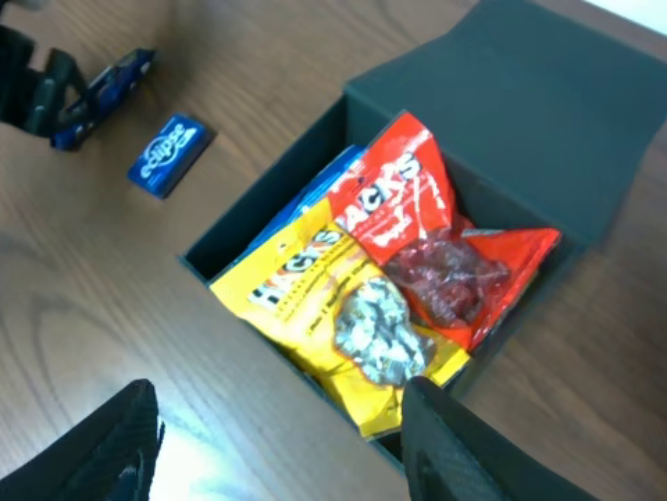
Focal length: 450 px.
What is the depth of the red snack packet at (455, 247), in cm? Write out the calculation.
Physical size ≈ 14.4 cm
Endpoints: (353, 167), (518, 297)
Size in the image = sqrt((518 - 353)^2 + (297 - 167)^2) = 210 px
Distance = focal length * physical size / size in the image = 450 * 14.4 / 210 = 30.9 cm
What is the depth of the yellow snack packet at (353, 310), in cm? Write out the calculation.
Physical size ≈ 8.3 cm
Endpoints: (296, 363), (387, 280)
Size in the image = sqrt((387 - 296)^2 + (363 - 280)^2) = 123 px
Distance = focal length * physical size / size in the image = 450 * 8.3 / 123 = 30.4 cm
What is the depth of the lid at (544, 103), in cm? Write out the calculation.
Physical size ≈ 20.8 cm
Endpoints: (436, 39), (639, 161)
Size in the image = sqrt((639 - 436)^2 + (161 - 39)^2) = 237 px
Distance = focal length * physical size / size in the image = 450 * 20.8 / 237 = 39.5 cm
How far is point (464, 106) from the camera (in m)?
0.365
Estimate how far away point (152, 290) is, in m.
0.400
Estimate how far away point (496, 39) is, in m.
0.436
